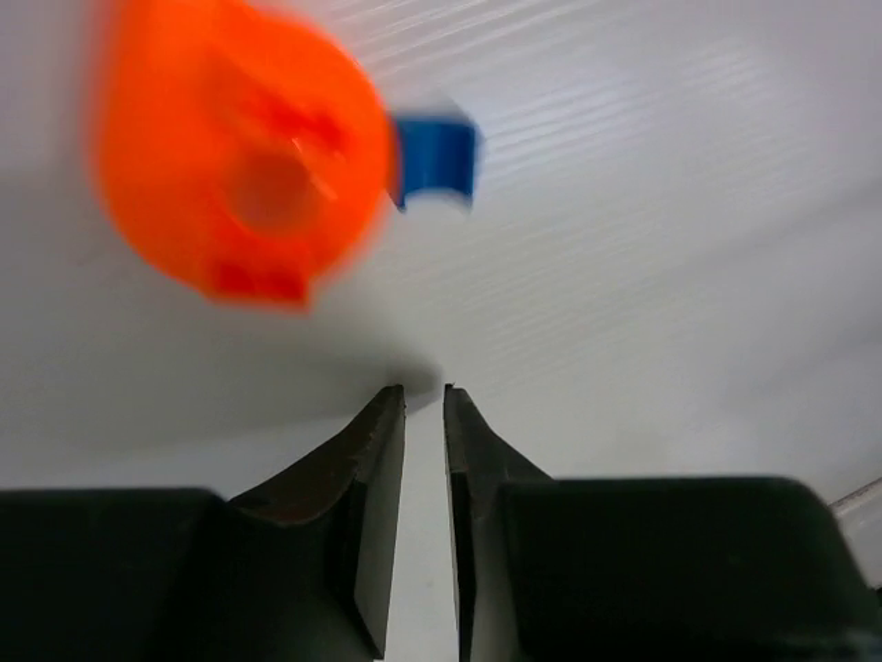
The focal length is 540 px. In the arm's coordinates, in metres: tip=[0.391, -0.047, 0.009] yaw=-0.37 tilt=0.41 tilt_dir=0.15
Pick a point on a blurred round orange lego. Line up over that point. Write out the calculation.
Blurred round orange lego: at (241, 152)
Spot straight below the gripper: (418, 392)
Offset right in the picture: about -0.031 m
Offset up in the picture: about 0.075 m
Picture right, in the arm's axes = (cos(yaw), sin(yaw)) = (cos(-0.37), sin(-0.37)) = (0.932, -0.362)
Picture up, in the arm's axes = (-sin(yaw), cos(yaw)) = (0.362, 0.932)
Move = offset right * picture right + offset up * picture up = -0.031 * (0.932, -0.362) + 0.075 * (0.362, 0.932) = (-0.002, 0.081) m
Goal = tip + move = (0.391, -0.047) + (-0.002, 0.081) = (0.389, 0.034) m
Distance to move = sqrt((-0.002)^2 + 0.081^2) = 0.081 m
Already lined up (within 0.02 m)? 0.081 >= 0.02, so no
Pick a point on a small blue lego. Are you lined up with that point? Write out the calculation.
Small blue lego: at (434, 155)
Spot straight below the gripper: (418, 392)
Offset right in the picture: about 0.005 m
Offset up in the picture: about 0.067 m
Picture right, in the arm's axes = (cos(yaw), sin(yaw)) = (cos(-0.37), sin(-0.37)) = (0.932, -0.362)
Picture up, in the arm's axes = (-sin(yaw), cos(yaw)) = (0.362, 0.932)
Move = offset right * picture right + offset up * picture up = 0.005 * (0.932, -0.362) + 0.067 * (0.362, 0.932) = (0.029, 0.061) m
Goal = tip + move = (0.391, -0.047) + (0.029, 0.061) = (0.420, 0.014) m
Distance to move = sqrt(0.029^2 + 0.061^2) = 0.068 m
Lined up (within 0.02 m)? 0.068 >= 0.02, so no
